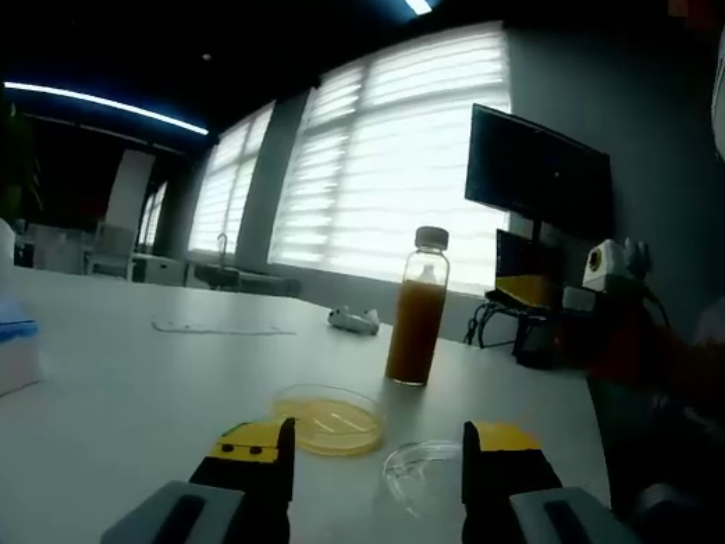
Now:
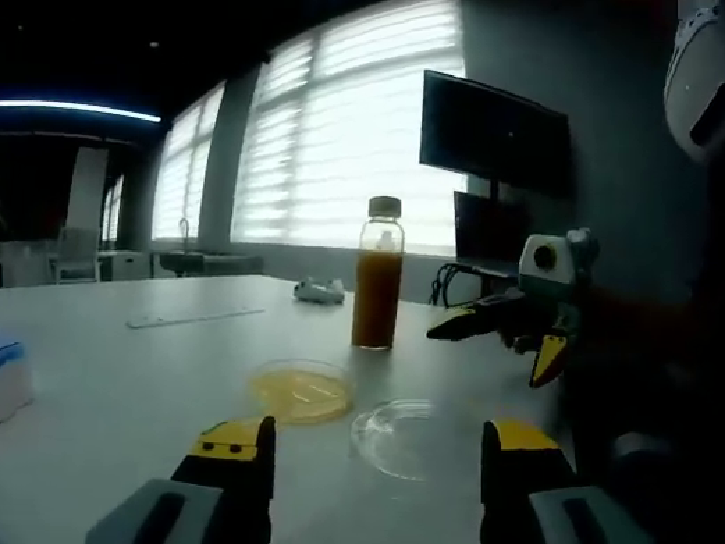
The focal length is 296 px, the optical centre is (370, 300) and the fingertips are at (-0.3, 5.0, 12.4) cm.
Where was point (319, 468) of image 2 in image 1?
[343, 504]
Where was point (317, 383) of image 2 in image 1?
[346, 413]
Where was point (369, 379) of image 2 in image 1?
[402, 416]
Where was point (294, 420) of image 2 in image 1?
[319, 451]
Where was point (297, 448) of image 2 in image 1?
[321, 479]
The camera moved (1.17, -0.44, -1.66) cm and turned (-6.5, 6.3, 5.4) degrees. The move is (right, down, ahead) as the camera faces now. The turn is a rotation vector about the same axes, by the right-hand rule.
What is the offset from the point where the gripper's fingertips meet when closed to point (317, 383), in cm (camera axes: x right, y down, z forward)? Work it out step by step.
Same point in image 1: (346, 413)
Lens distortion: small
Corrected for the turn = (346, 413) rotated by (6.5, -6.3, -5.4) degrees = (323, 380)
Parallax in x = 323 - 317 = 6 px, too small to triangulate
Estimated depth ≈ 29.5 cm
Right of the camera ≈ -5.4 cm
Down from the camera ≈ 8.6 cm
From the fingertips = (right, down, depth) - fingertips = (-5.4, 8.6, 29.5) - (-0.3, 5.0, 12.4) = (-5.1, 3.6, 17.1) cm
Between the fingers? no
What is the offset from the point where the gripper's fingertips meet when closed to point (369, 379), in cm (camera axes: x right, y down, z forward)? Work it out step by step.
Same point in image 1: (402, 416)
Lens distortion: small
Corrected for the turn = (402, 416) rotated by (6.5, -6.3, -5.4) degrees = (378, 376)
Parallax in x = 378 - 369 = 9 px, too small to triangulate
Estimated depth ≈ 33.6 cm
Right of the camera = (x - centre x) * depth / focal length = (369 - 370) * 33.6 / 296 = -0.1 cm
Down from the camera = (y - centre y) * depth / focal length = (379 - 300) * 33.6 / 296 = 9.0 cm
From the fingertips = (right, down, depth) - fingertips = (-0.1, 9.0, 33.6) - (-0.3, 5.0, 12.4) = (0.2, 4.0, 21.2) cm
Between the fingers? no
